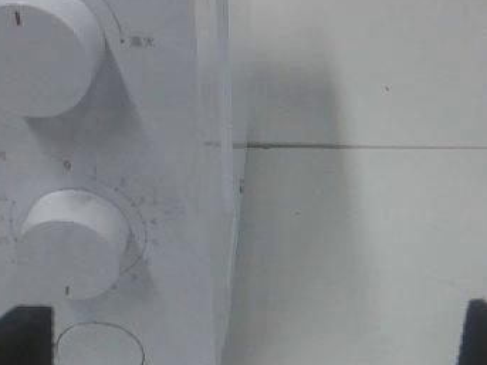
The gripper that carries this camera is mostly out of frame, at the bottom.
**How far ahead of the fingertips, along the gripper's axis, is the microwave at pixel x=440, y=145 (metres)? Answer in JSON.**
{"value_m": 0.394}

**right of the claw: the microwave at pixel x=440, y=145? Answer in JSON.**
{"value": true}

